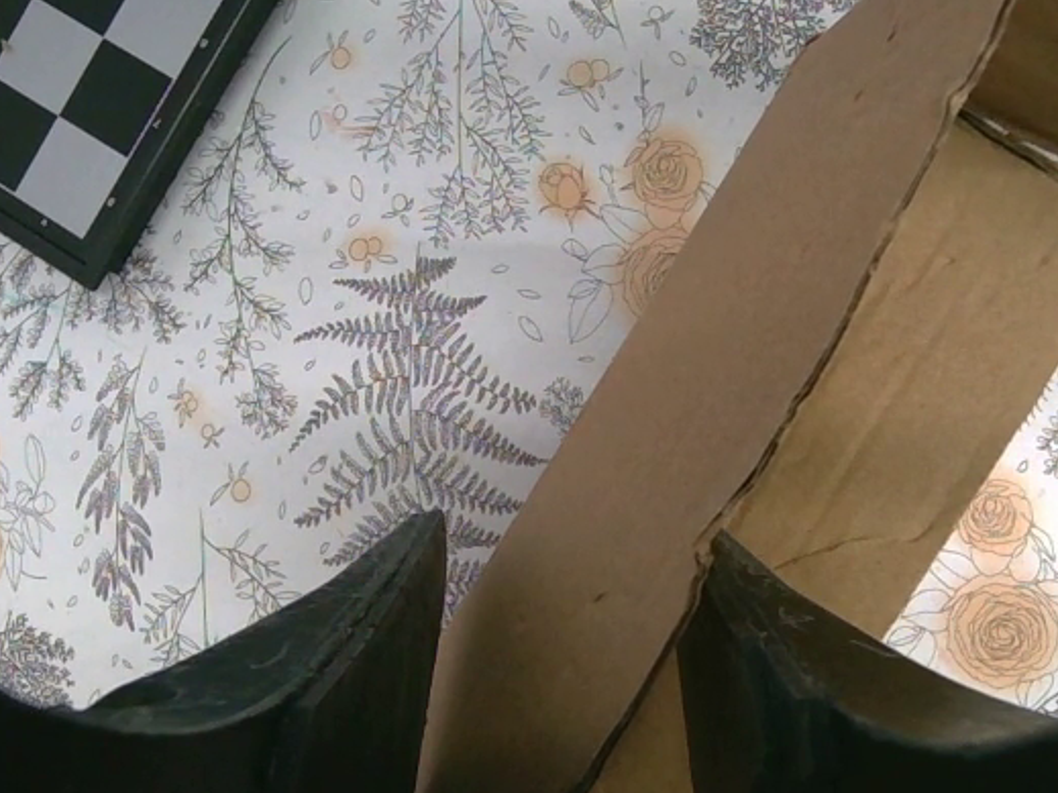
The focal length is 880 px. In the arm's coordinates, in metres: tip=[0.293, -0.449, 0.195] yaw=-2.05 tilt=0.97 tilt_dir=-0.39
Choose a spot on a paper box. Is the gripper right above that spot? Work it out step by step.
Paper box: at (873, 394)
Where the gripper would land: (568, 539)
Gap right in the picture ≈ 0.050 m
Gap up in the picture ≈ 0.024 m
Picture right, in the arm's axes = (cos(yaw), sin(yaw)) = (cos(-2.05), sin(-2.05)) = (-0.461, -0.887)
Picture up, in the arm's axes = (-sin(yaw), cos(yaw)) = (0.887, -0.461)
Move = gap right * picture right + gap up * picture up = 0.050 * (-0.461, -0.887) + 0.024 * (0.887, -0.461) = (-0.002, -0.055) m
Target = tip + move = (0.293, -0.449) + (-0.002, -0.055) = (0.291, -0.504) m
Distance to move = sqrt((-0.002)^2 + (-0.055)^2) = 0.055 m
Lined up (within 0.02 m)? 0.055 >= 0.02, so no
